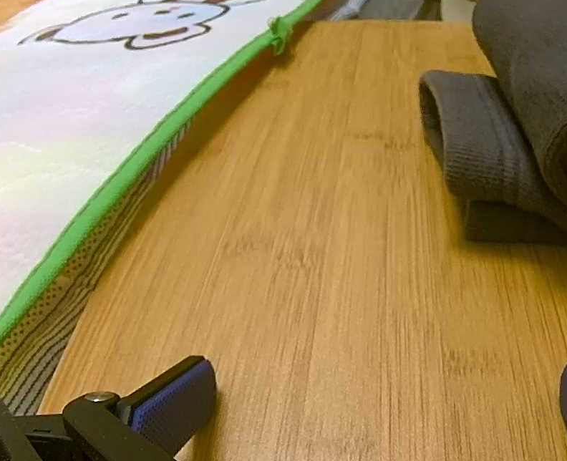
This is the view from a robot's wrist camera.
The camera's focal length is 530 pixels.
Prompt: How far into the scene is the point at [162, 336], counting from the camera?
Response: 17.4 cm

Prompt: How much distance separates the camera from the point at [522, 214]?
Response: 17.8 cm

Prompt: I'd like the distance from the camera to the point at [326, 330].
Response: 16.8 cm

Prompt: Estimate the distance between the camera and the point at [366, 234].
Response: 20.2 cm

Prompt: Estimate how far the point at [326, 330] lies from the point at [366, 234] in the physical scene.
Response: 4.9 cm

Prompt: Is the point at [174, 143] more in the foreground than the point at [26, 241]? Write 1 for yes and 0 for no.
Response: 0

Prompt: Tell me the distance from the camera to the point at [530, 115].
Response: 15.9 cm

